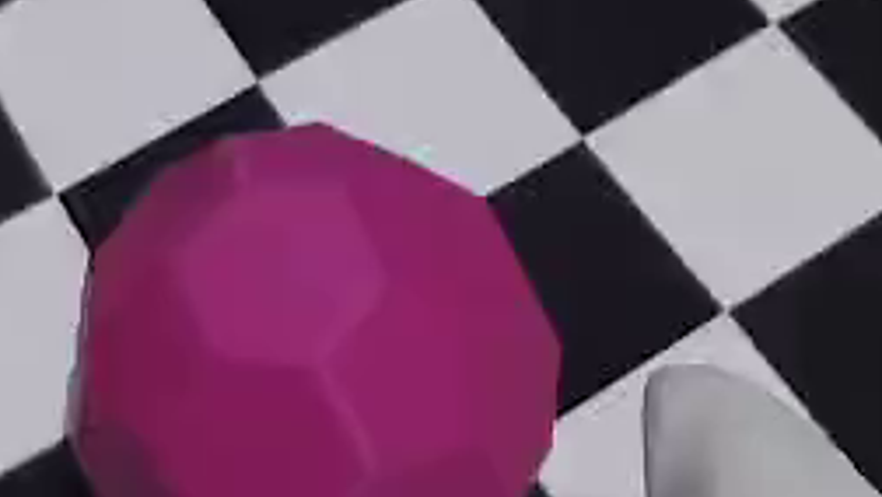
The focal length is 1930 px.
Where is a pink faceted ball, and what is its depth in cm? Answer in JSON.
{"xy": [320, 348], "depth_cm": 11.6}
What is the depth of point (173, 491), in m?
0.12
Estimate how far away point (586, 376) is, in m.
0.15
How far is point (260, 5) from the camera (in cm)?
16.9
